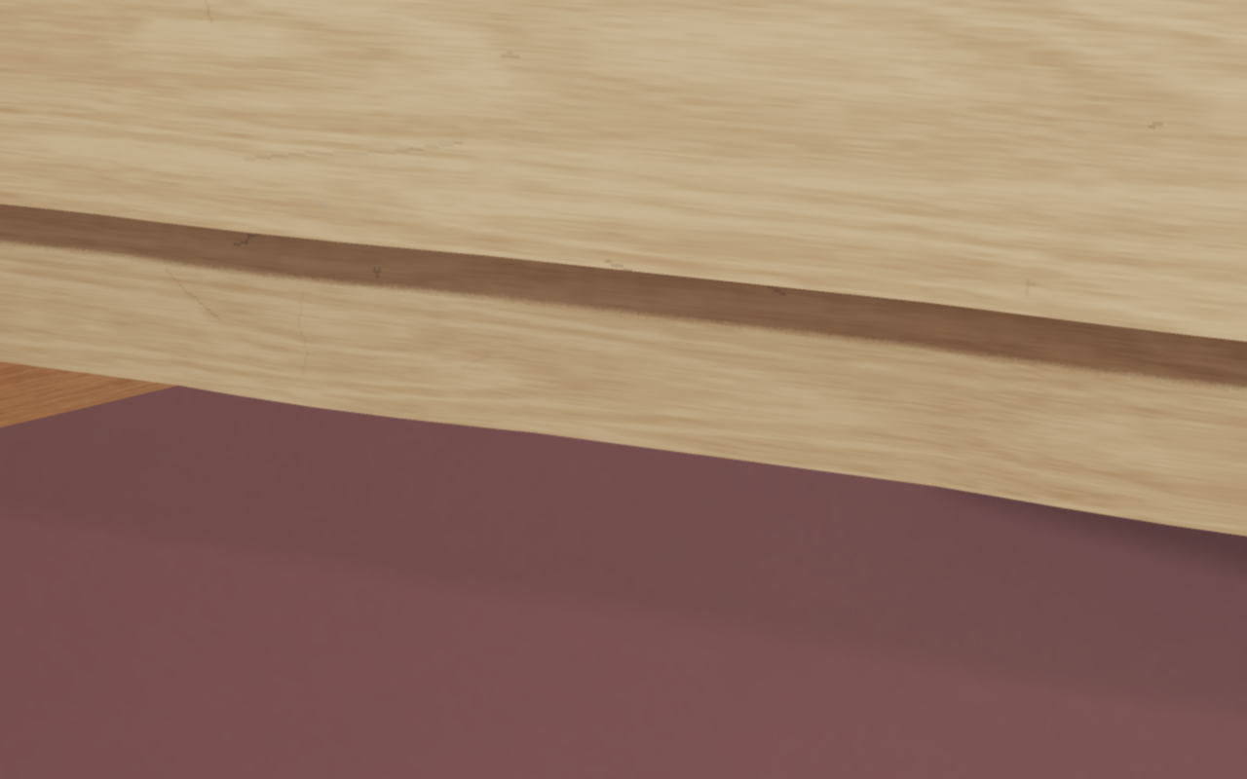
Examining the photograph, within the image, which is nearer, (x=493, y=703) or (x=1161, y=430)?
(x=1161, y=430)

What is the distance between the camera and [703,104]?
0.816 ft

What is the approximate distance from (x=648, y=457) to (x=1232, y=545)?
0.181m

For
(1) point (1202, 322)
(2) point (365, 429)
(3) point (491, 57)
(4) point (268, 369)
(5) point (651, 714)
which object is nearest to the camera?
(1) point (1202, 322)

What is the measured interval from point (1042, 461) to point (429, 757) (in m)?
0.195

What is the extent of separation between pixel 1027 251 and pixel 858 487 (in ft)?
1.144

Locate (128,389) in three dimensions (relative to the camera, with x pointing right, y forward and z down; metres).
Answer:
(-0.834, 3.163, 0.001)

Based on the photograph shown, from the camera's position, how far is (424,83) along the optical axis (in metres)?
0.259

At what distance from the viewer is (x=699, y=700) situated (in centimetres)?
44.5

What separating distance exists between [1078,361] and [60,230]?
0.535 ft

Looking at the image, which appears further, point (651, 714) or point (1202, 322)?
point (651, 714)

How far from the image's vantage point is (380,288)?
29.1cm

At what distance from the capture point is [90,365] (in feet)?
1.029

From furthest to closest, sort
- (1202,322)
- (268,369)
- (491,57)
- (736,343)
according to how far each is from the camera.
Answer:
1. (268,369)
2. (736,343)
3. (491,57)
4. (1202,322)

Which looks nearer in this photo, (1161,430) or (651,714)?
(1161,430)

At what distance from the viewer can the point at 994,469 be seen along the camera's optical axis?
0.270 meters

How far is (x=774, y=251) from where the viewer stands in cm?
25.1

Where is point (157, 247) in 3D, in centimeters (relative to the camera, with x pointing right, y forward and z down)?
(-7.5, 30.2, -2.3)

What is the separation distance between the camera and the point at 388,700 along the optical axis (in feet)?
1.448

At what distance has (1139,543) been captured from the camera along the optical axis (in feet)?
1.792

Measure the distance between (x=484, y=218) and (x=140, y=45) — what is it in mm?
58

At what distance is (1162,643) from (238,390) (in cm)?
27.6

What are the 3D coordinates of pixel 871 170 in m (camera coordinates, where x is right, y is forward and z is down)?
(0.032, 0.244, -0.028)
